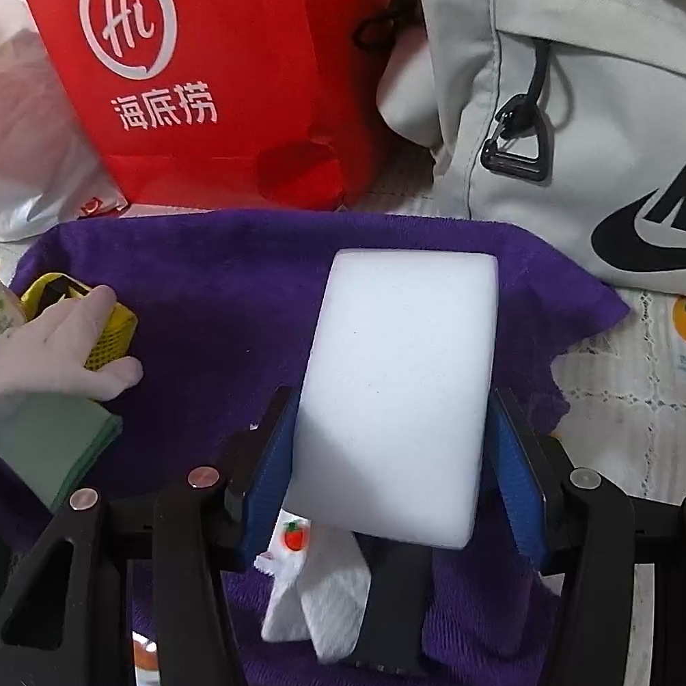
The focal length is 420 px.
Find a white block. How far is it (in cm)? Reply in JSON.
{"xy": [395, 384], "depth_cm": 10.7}
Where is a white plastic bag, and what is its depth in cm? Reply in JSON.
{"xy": [43, 180], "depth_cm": 25.6}
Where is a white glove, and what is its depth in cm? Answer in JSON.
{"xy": [39, 356], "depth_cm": 14.0}
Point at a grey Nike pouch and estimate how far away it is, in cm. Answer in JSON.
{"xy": [627, 106], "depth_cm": 14.3}
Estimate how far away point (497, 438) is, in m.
0.101
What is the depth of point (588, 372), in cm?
18.8
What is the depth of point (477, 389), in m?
0.104
